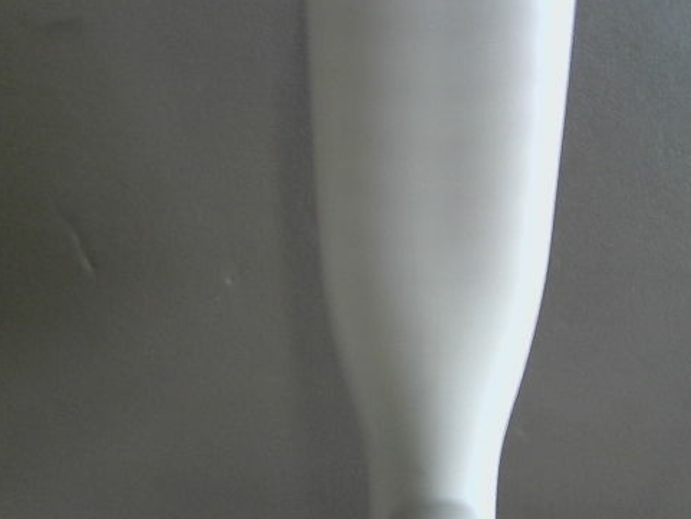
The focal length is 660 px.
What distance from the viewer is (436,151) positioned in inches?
4.72

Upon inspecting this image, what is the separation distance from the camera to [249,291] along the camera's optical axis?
0.706 ft

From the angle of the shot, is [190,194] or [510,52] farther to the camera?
[190,194]

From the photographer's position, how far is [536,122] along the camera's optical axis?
0.134 metres

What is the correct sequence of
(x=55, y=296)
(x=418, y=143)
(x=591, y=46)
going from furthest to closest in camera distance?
(x=55, y=296) > (x=591, y=46) > (x=418, y=143)

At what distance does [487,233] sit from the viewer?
0.123 m

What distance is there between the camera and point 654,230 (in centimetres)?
20.9

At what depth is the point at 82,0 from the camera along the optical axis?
0.635 ft

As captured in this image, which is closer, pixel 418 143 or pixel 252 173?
pixel 418 143

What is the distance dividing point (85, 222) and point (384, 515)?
0.137 m

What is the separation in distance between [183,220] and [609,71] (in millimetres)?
139

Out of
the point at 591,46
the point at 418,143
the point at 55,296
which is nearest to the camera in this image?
the point at 418,143

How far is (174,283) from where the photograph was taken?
21.5 centimetres

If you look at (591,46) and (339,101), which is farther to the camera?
(591,46)

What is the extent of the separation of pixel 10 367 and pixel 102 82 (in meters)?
0.099

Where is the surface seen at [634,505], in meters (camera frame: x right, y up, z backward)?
(0.101, -0.086, -0.234)

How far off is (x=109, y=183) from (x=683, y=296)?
187 millimetres

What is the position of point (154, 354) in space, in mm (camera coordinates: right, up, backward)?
(-63, -31, -221)

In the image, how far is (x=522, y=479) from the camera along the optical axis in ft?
0.759

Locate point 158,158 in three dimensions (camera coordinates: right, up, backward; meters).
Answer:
(-0.057, 0.031, -0.205)

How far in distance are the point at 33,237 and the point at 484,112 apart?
0.154 m

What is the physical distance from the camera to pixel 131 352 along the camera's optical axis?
8.69 inches

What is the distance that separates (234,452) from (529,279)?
13.7cm
